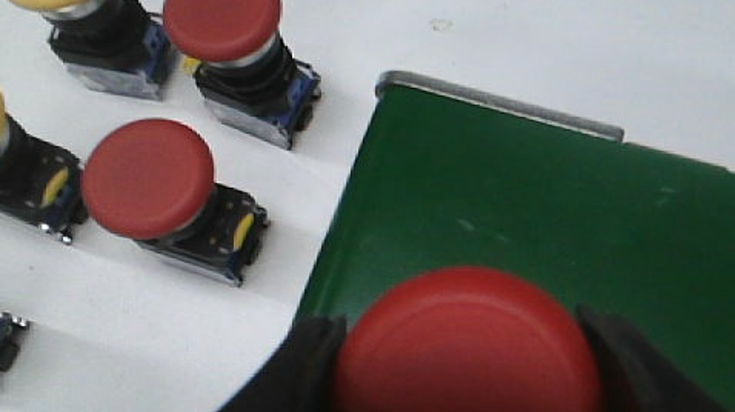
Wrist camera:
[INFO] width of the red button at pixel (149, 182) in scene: 3.7 centimetres
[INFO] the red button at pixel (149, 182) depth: 22.1 centimetres
